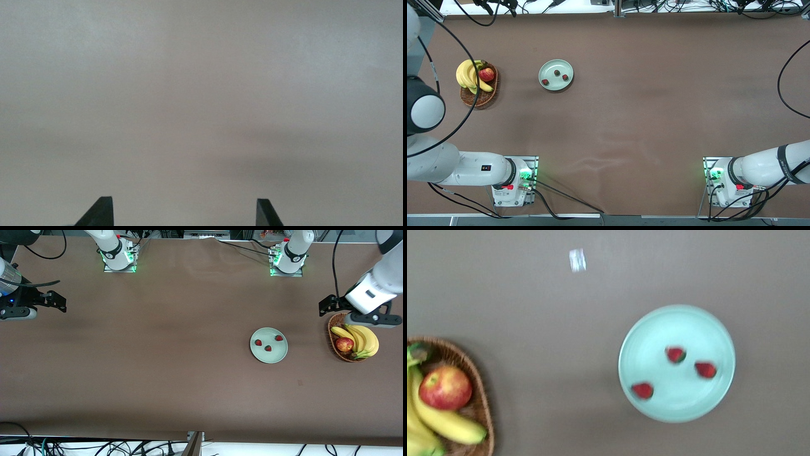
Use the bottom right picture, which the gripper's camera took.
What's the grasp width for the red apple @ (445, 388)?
7.8 centimetres
